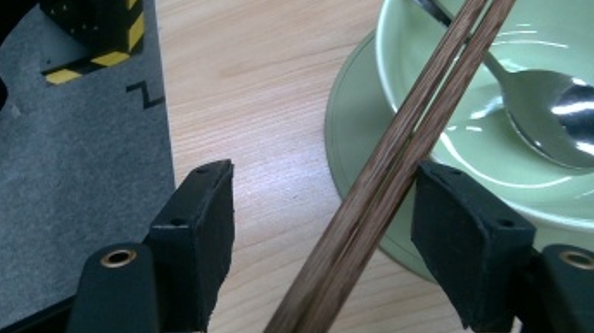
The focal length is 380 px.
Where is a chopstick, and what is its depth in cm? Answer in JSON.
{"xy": [320, 290], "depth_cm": 8.8}
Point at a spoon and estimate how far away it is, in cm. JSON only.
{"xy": [567, 118], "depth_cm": 14.1}
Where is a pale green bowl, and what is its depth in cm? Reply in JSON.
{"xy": [579, 25], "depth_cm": 15.6}
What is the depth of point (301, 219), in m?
0.18
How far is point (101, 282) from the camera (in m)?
0.06
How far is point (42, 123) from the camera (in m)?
1.12
